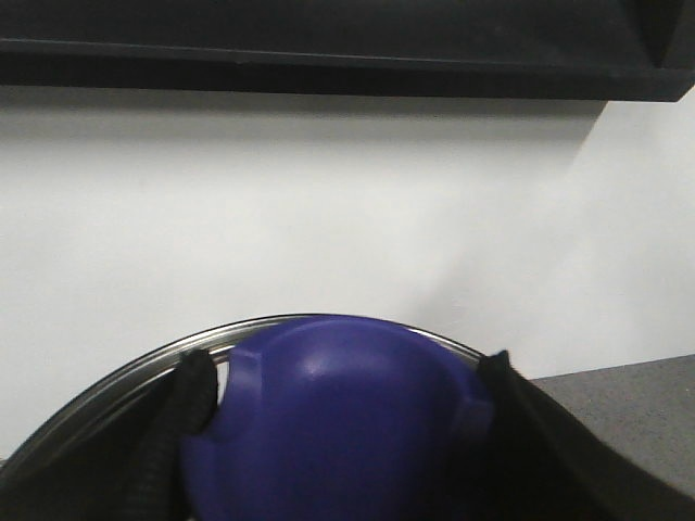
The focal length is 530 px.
<question>What distance is the point at [661, 325] from the camera at (millimetres)?</question>
<answer>roughly 584 mm</answer>
<question>The point at [598, 91] and the point at [317, 466]: which one is nearer to the camera?</question>
<answer>the point at [317, 466]</answer>
<question>Work out whether the point at [474, 112] or the point at [390, 395] is the more distant one.</question>
<answer>the point at [474, 112]</answer>
<question>Depth check: which is nearer the camera, the point at [123, 216] or the point at [292, 35]?</question>
<answer>the point at [292, 35]</answer>
